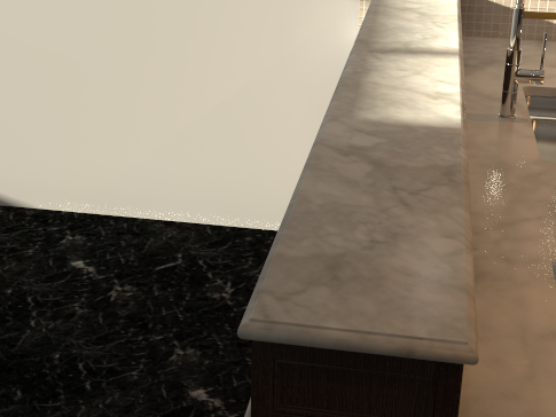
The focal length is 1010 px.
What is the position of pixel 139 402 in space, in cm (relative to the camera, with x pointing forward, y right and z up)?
(318, -44, -61)

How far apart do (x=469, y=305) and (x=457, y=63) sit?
1.48 m

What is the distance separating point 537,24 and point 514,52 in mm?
1141

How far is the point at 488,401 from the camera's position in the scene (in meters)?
1.59

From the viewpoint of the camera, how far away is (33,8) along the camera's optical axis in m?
4.28

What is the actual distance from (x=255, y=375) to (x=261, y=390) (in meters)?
0.03

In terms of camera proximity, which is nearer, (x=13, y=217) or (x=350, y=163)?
(x=350, y=163)

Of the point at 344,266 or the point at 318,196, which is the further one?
the point at 318,196

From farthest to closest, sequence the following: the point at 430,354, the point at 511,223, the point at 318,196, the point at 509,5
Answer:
the point at 509,5, the point at 511,223, the point at 318,196, the point at 430,354

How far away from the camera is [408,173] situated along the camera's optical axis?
199 cm

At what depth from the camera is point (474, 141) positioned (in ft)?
9.16

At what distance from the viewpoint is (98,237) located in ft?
14.3

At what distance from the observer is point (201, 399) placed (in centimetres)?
321

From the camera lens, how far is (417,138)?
2.20 metres

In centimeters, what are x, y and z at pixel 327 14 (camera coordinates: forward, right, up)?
(410, 20, 79)

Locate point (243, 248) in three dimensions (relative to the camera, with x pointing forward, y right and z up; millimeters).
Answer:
(4299, -147, -167)

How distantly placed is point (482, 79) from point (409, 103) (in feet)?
3.44

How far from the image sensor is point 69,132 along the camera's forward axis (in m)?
4.47

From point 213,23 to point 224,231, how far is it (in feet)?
3.00

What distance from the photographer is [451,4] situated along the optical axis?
3686 mm

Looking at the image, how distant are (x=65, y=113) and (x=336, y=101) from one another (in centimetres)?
226

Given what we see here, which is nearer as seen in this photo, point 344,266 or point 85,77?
point 344,266

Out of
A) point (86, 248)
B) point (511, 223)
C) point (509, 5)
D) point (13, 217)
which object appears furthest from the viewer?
point (13, 217)
